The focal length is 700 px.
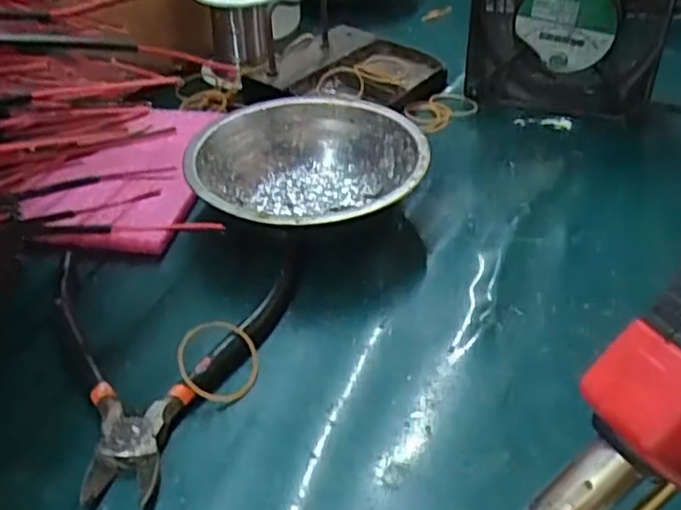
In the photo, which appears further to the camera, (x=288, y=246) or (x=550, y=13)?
(x=550, y=13)

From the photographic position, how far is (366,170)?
0.421 m

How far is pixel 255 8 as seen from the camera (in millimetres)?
490

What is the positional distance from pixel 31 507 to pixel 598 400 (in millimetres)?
209

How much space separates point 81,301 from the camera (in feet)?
1.103

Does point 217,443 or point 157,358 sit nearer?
point 217,443

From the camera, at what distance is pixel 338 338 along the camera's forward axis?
1.051 ft

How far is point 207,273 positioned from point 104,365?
7.8cm

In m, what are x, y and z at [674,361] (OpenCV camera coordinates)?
(0.067, 0.021, 0.141)

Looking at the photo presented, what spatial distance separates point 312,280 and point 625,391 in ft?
0.705

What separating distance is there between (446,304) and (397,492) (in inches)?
4.21

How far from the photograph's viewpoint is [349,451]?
0.271 metres

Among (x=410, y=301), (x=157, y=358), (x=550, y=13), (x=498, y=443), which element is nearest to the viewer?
(x=498, y=443)

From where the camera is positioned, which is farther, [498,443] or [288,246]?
[288,246]

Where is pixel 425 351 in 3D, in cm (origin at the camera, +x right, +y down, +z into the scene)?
(3.8, 4.3, 31.4)

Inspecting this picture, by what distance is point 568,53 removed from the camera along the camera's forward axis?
45.6 centimetres

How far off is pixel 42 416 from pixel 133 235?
11.0 cm

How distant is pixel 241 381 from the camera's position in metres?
0.298

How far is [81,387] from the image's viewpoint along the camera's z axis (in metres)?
0.292

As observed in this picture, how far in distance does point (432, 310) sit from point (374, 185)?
0.101 m

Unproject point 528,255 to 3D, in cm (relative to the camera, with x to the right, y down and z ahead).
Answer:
(9.8, 0.1, 36.6)

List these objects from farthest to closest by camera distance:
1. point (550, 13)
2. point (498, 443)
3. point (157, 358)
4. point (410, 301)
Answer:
point (550, 13), point (410, 301), point (157, 358), point (498, 443)

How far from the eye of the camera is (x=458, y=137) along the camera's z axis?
46.1 cm
